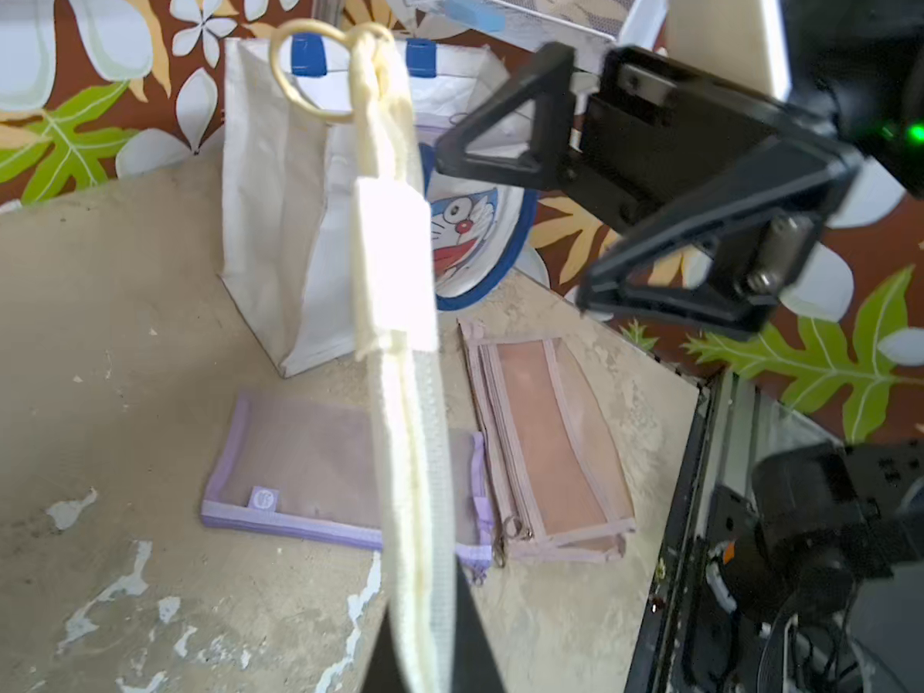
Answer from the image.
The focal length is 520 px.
Sweeping the pink pouch near 549,450 closer to the purple pouch near 308,464: fingers go on which side of the pink pouch near 549,450, left or right, in the camera view? Format: JSON
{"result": "right"}
Which direction, as seen by the camera, would carry the pink pouch near 549,450 away from the purple pouch near 308,464 rather than toward it: left or right? Format: JSON
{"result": "right"}
